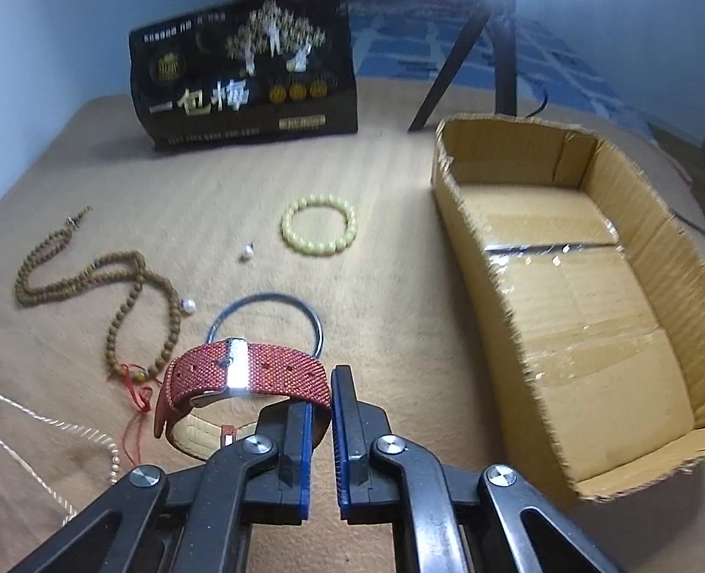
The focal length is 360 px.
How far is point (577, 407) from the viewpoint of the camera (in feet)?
0.556

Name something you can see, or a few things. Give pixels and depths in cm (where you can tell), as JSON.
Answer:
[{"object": "red watch strap", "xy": [255, 370], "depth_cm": 9.5}, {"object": "pale yellow bead bracelet", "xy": [320, 226]}, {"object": "thin dark bangle", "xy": [266, 316]}, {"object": "tan cloth", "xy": [371, 235], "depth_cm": 26.3}, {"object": "small white pearl", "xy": [245, 253], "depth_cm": 25.0}, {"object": "pearl necklace", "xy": [115, 460]}]

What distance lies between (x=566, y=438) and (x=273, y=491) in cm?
16.7

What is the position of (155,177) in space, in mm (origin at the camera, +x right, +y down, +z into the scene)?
(-205, -115, 325)

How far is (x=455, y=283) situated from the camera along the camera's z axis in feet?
0.764

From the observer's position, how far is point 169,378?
3.69 inches

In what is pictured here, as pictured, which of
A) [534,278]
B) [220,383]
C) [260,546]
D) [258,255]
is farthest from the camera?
[258,255]

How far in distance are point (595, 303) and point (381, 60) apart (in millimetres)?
536

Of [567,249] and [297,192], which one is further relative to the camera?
[297,192]

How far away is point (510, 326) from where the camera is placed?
14.0 centimetres

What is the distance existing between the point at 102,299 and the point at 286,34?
0.955 feet

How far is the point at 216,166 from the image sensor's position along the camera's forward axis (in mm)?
329

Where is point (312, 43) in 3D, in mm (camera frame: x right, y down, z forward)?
(-33, -234, 289)

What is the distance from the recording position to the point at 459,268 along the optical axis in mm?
240

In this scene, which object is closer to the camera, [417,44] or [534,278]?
[534,278]

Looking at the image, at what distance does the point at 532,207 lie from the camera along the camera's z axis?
270 mm

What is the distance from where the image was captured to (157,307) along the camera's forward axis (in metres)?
0.226

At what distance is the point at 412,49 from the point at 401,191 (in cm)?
49.2
